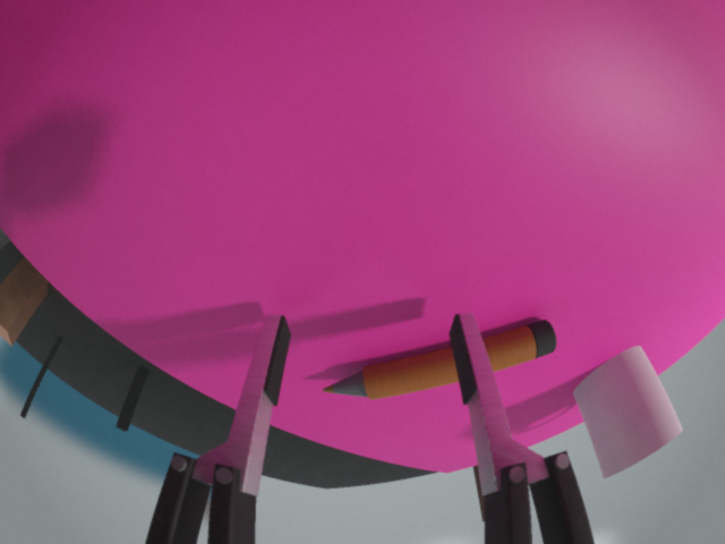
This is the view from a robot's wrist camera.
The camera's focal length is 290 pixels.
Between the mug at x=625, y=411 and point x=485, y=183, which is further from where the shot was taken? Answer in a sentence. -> That's the mug at x=625, y=411.
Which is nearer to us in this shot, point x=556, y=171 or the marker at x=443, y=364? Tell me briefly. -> Point x=556, y=171, I think.
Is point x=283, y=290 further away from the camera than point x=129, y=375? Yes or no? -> No.
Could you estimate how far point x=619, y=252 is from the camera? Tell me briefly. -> Around 9.9 centimeters.
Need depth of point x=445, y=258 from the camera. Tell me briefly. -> Roughly 9.9 centimeters from the viewpoint.
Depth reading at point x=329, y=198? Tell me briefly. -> Estimated at 8.3 centimeters.
